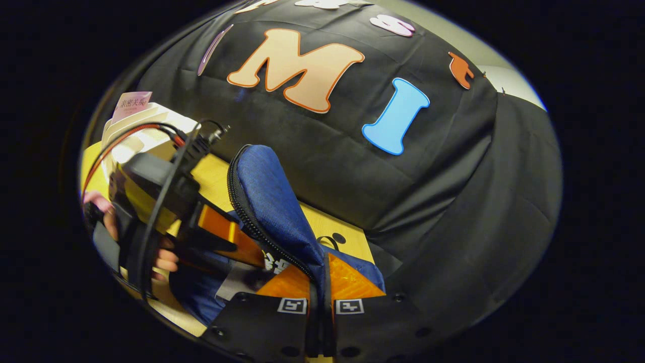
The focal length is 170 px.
Give the depth of the spot at pixel (412, 144) relative to the camera. Answer in inches. A rough figure will do. Reply in plain English.
The spot at pixel (412, 144) lies at roughly 16 inches from the camera.

Find which of the spot at pixel (333, 92) and the spot at pixel (339, 297) lies farther from the camera. Reply in plain English.
In this photo, of the spot at pixel (333, 92) and the spot at pixel (339, 297), the more distant one is the spot at pixel (333, 92).

Would the spot at pixel (225, 167) be more than 8.2 inches from the camera in this shot?
yes

From the camera, how far is the spot at pixel (403, 75) in inches? A rough figure will do. Reply in plain English.
The spot at pixel (403, 75) lies at roughly 13 inches from the camera.

